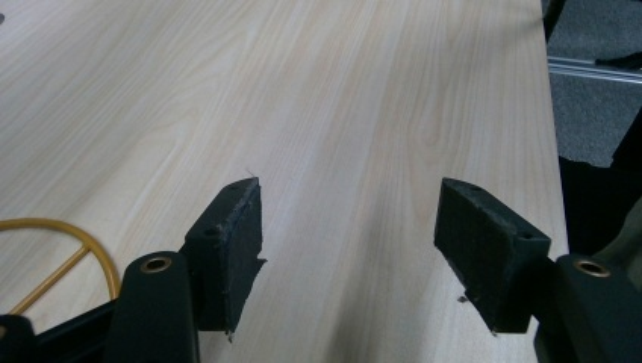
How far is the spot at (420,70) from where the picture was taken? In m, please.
Around 0.237 metres.
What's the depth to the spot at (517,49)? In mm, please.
Its depth is about 243 millimetres.
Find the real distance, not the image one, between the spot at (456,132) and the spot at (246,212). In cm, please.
It comes to 16.0 centimetres.
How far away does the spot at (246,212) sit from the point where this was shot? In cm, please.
I'd say 8.7 centimetres.
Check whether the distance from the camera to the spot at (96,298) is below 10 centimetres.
No
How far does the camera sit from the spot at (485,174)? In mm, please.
Looks like 185 millimetres.
